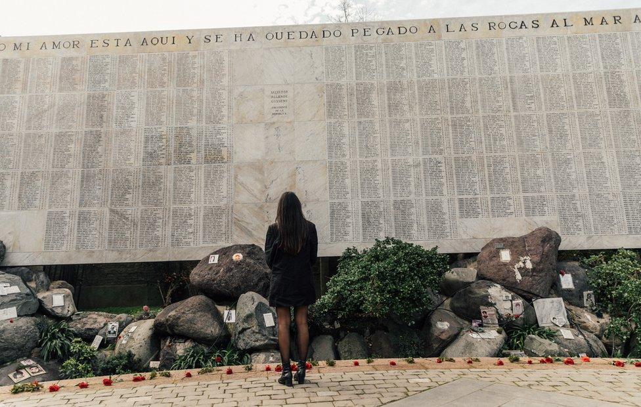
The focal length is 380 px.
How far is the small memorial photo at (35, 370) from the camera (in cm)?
672.7
